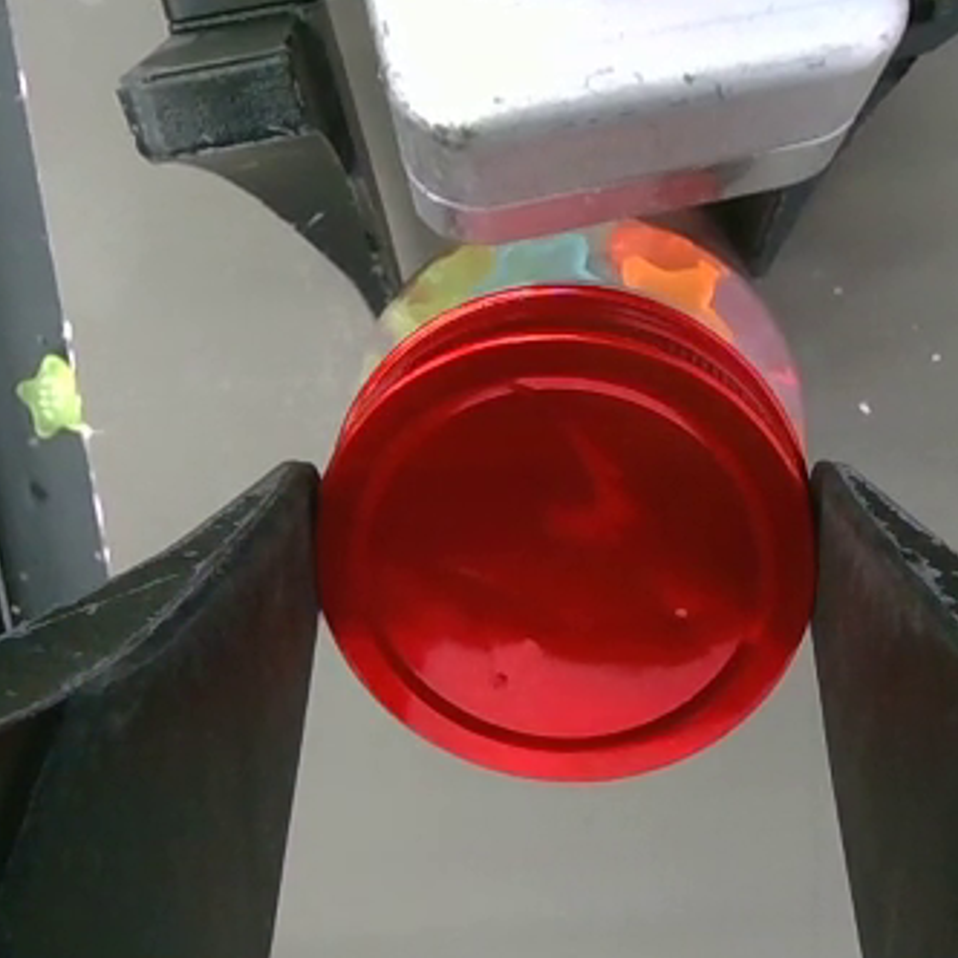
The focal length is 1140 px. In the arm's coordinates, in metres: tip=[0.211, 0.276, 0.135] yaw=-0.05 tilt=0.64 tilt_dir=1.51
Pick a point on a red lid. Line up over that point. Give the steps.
Red lid: at (572, 569)
Going straight down, the gripper lands at: (571, 494)
Offset right in the image ≈ 0.000 m
Offset up in the image ≈ -0.008 m
Image right, in the arm's axes = (cos(yaw), sin(yaw)) = (cos(-0.05), sin(-0.05)) = (0.999, -0.050)
Image up, in the arm's axes = (-sin(yaw), cos(yaw)) = (0.050, 0.999)
Move = offset right × image right + offset up × image up = 0.000 × (0.999, -0.050) + (-0.008) × (0.050, 0.999) = (0.000, -0.008) m
Goal = tip + move = (0.211, 0.276) + (0.000, -0.008) = (0.211, 0.268) m
Distance to move = √(0.000² + (-0.008)²) = 0.008 m
Lined up to begin with (within 0.02 m)? 0.008 < 0.02, so yes
